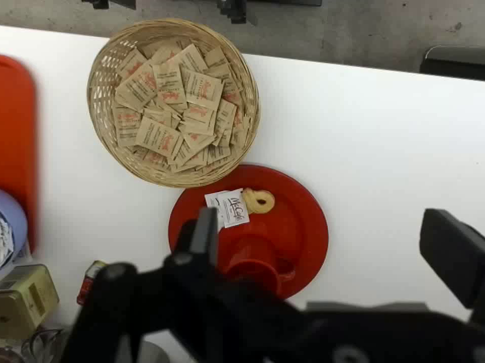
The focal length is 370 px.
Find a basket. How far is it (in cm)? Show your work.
Location: (149, 32)
Opposite edges: (90, 114), (257, 93)
Span in the image = sqrt((257 - 90)^2 + (114 - 93)^2) = 168 px
Actual span: about 22.0 cm
Distance = focal length * actual span / span in the image = 370 * 22.0 / 168 = 48.5 cm
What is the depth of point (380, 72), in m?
0.52
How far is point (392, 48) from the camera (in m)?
1.32
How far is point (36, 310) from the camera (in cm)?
63.2
